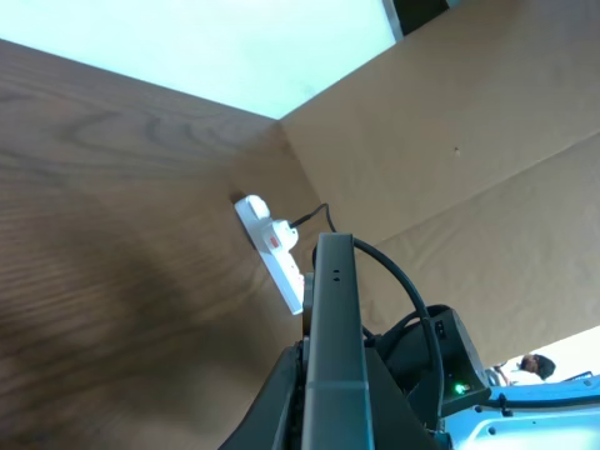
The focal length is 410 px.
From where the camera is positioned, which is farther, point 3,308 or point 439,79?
point 439,79

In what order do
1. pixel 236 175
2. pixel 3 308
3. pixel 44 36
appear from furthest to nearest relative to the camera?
pixel 236 175 > pixel 44 36 > pixel 3 308

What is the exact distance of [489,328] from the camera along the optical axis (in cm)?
96.2

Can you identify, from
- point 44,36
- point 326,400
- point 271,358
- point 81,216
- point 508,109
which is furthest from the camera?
point 508,109

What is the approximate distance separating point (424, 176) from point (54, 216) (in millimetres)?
804

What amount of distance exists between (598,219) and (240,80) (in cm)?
83.0

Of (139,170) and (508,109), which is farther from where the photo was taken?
(508,109)

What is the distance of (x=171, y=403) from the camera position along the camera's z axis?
393 mm

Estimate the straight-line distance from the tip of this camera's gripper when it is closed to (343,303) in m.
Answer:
0.015

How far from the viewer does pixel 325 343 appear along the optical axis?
8.4 cm

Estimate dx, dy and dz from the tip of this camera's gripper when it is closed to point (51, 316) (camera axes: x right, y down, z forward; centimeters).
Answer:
(-20.3, 3.8, 24.4)

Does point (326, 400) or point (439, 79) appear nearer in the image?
point (326, 400)

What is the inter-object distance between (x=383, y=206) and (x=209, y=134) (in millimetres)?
488

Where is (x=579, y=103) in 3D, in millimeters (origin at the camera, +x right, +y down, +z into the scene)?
(619, -272, 835)

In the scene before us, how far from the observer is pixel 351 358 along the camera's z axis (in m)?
0.079

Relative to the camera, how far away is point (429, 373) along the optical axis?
24.3 centimetres

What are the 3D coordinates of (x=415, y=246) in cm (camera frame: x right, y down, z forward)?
(29.4, 5.5, 100.9)

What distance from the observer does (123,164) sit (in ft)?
1.635

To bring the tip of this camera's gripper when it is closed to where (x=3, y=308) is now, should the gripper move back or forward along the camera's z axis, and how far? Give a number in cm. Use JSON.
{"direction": "forward", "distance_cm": 21.8}

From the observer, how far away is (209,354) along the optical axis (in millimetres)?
467

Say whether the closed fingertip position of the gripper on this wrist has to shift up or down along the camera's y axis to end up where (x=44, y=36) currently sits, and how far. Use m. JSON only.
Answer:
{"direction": "up", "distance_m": 0.235}

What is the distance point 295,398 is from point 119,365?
1.132 ft

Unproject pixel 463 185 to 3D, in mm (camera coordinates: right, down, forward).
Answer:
(396, -96, 951)

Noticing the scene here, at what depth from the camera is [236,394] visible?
1.556ft

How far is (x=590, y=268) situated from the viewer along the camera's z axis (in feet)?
2.840

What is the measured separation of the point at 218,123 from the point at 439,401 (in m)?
0.659

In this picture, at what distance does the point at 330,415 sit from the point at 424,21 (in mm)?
1059
